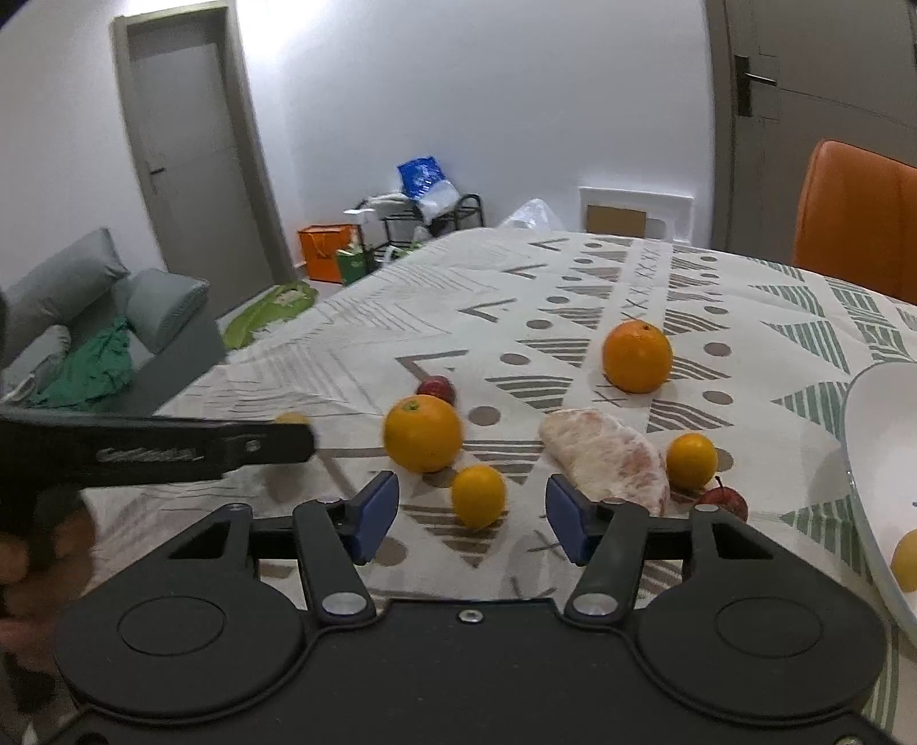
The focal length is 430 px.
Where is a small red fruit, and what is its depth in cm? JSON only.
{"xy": [724, 495], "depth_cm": 14.6}
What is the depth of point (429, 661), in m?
0.046
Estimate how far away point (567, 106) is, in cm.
138.9
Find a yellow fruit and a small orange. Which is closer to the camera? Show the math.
Yellow fruit: pixel (479, 490), depth: about 17.3 cm
Small orange: pixel (635, 350), depth: about 22.2 cm
Compare the depths: 17.3 < 22.2
Closer: yellow fruit
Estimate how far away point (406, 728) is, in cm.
3.5
